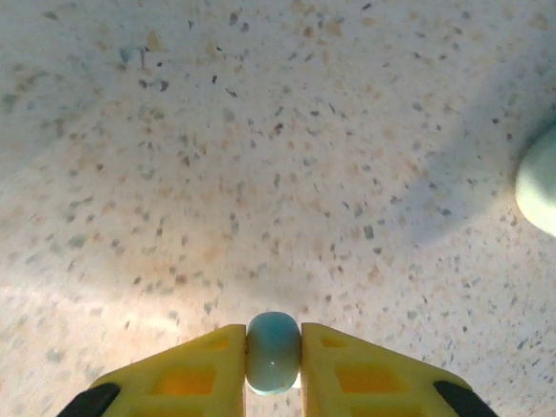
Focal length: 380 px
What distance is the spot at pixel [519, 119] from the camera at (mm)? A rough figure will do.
121 mm
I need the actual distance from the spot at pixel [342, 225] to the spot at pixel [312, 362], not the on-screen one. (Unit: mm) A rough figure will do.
51 mm
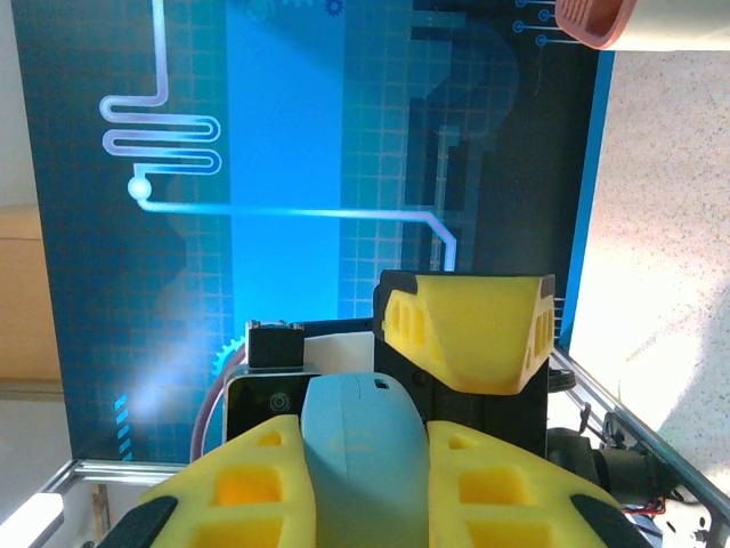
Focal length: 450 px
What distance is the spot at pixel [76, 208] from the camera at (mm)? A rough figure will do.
780 mm
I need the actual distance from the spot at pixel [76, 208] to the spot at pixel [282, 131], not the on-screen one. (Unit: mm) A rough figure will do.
390 mm
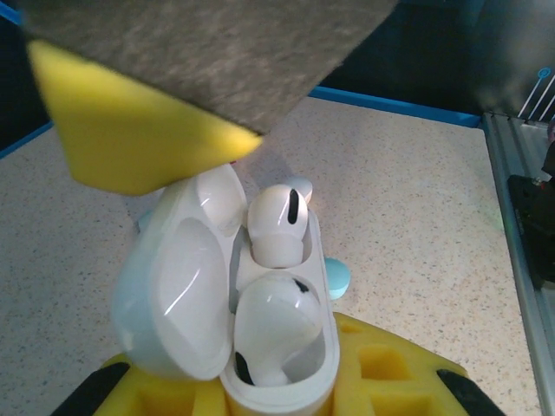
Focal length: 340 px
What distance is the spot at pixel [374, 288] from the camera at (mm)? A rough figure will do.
358 mm
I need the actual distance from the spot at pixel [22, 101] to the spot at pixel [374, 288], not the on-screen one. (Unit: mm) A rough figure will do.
612 mm
